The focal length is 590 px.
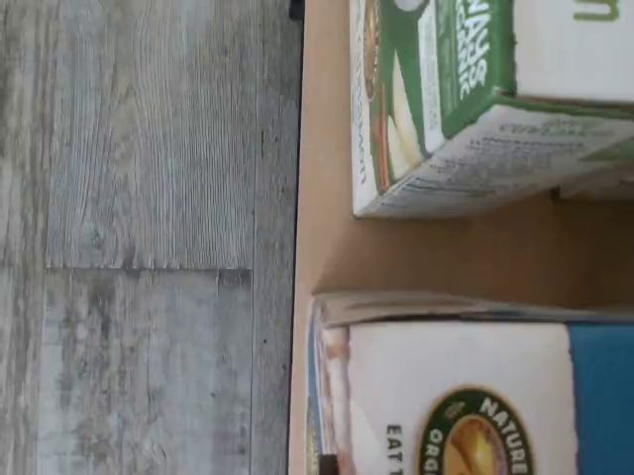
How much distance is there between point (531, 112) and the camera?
0.12m

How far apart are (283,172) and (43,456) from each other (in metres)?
0.23

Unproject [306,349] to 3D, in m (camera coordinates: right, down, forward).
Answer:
(-0.010, 0.052, 0.306)

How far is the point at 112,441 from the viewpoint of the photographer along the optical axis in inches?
14.93

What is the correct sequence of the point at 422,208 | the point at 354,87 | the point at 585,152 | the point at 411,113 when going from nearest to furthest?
the point at 585,152
the point at 411,113
the point at 422,208
the point at 354,87

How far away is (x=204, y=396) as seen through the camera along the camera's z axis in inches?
15.16

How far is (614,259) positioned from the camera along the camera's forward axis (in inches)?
12.70

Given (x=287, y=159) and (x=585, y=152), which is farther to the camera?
(x=287, y=159)

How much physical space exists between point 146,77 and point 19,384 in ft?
0.70

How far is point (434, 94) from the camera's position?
0.15 metres

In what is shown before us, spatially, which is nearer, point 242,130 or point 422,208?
point 422,208

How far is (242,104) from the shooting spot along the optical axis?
40.2cm

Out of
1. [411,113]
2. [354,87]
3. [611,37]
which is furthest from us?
[354,87]

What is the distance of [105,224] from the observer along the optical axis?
39.0 centimetres

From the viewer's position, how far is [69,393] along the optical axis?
380mm

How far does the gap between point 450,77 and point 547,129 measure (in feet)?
0.08

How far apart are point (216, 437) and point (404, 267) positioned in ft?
0.56

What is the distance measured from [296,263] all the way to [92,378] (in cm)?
16.4

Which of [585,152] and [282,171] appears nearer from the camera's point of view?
[585,152]

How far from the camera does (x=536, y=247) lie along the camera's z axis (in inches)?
12.65

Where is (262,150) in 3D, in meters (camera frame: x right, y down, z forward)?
(-0.042, -0.065, 0.400)

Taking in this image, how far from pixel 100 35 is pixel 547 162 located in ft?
1.10

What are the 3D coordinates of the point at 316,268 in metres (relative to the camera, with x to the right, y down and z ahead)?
(-0.005, 0.011, 0.316)
